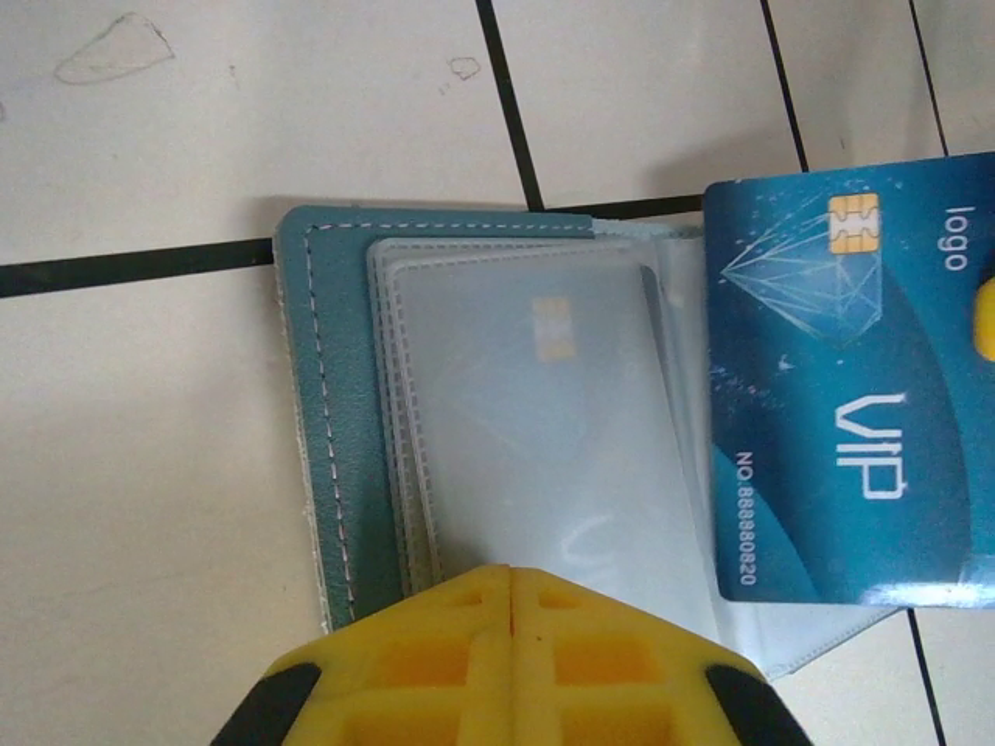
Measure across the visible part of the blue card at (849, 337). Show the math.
Real size ≈ 8.3 cm
Edges: (849, 170), (849, 602)
Size in the image = 602 - 170 = 432 px
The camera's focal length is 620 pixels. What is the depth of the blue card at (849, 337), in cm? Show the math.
Distance from the camera = focal length · real size / size in the image = 620 · 8.3 / 432 = 11.9 cm
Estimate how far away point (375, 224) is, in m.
0.092
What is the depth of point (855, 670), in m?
0.158
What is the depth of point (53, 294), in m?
0.076
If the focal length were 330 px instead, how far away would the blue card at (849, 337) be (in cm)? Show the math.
Distance from the camera = focal length · real size / size in the image = 330 · 8.3 / 432 = 6.3 cm
